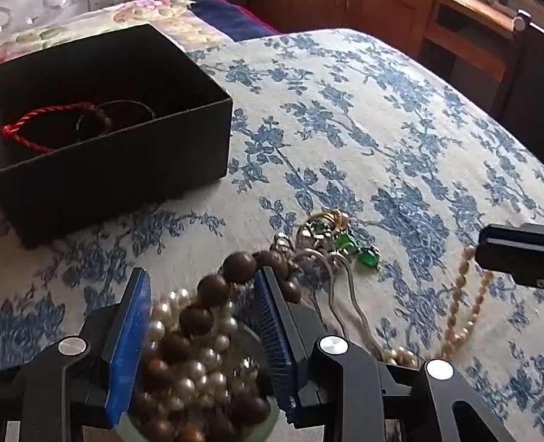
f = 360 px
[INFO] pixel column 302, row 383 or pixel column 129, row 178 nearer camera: pixel column 302, row 383
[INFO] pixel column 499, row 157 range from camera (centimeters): 29
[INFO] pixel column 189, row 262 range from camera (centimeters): 18
